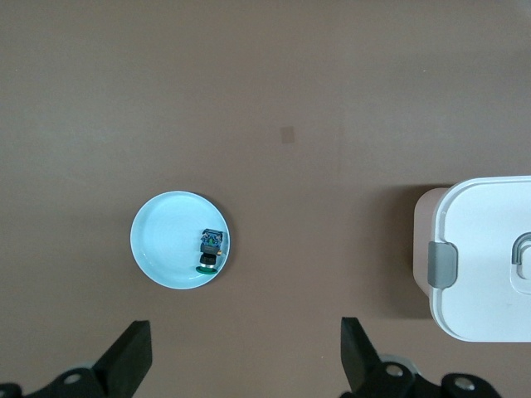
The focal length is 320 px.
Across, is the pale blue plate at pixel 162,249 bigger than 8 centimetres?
Yes.

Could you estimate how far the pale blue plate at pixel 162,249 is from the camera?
60.8 centimetres, roughly.

